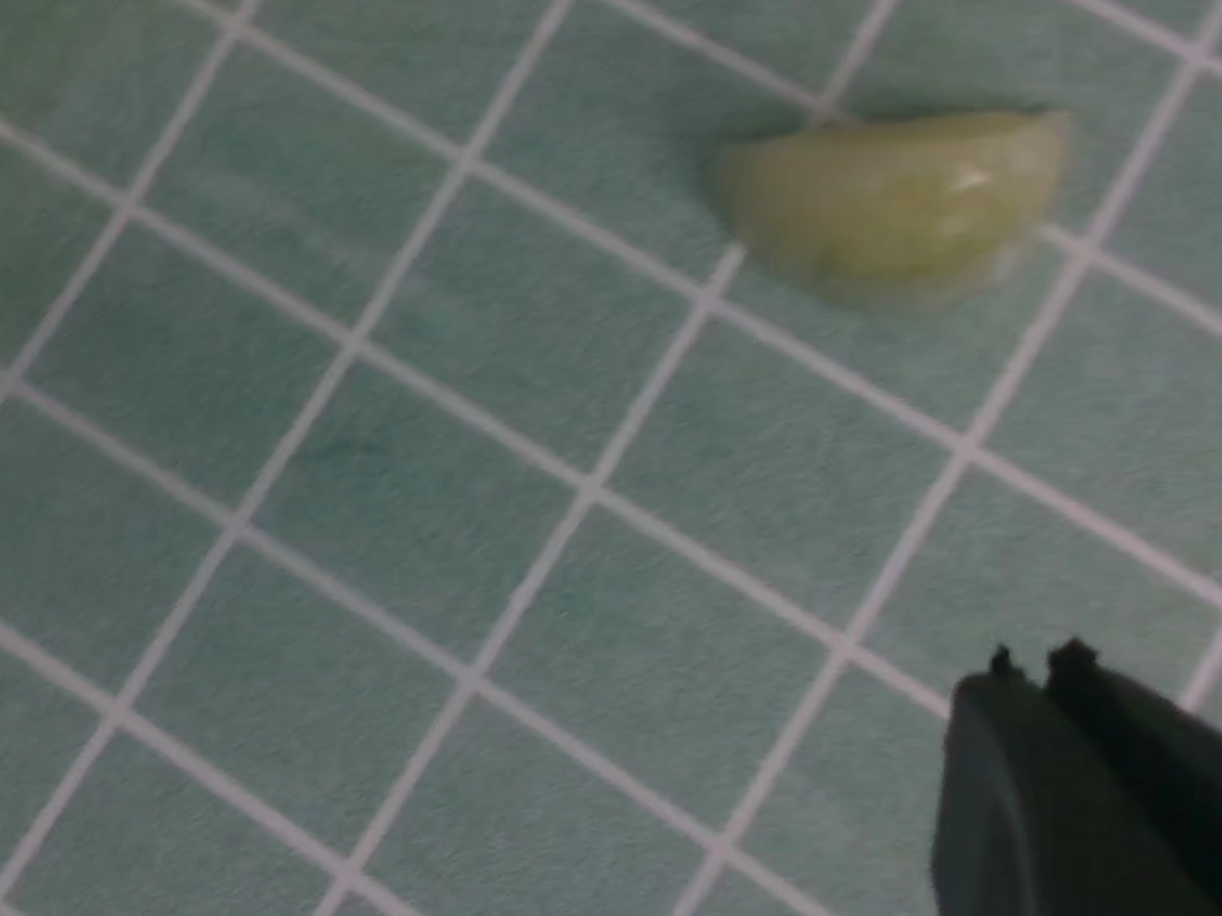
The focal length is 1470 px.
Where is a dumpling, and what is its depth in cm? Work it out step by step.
Pixel: (894, 197)
Endpoints: (726, 229), (1057, 194)
Size in the image = sqrt((1057 - 726)^2 + (229 - 194)^2) = 333 px
Actual size: about 5.3 cm
Distance = focal length * actual size / size in the image = 1470 * 5.3 / 333 = 23.4 cm
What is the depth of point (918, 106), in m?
0.258
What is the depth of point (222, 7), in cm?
27.3
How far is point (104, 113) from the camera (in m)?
0.273
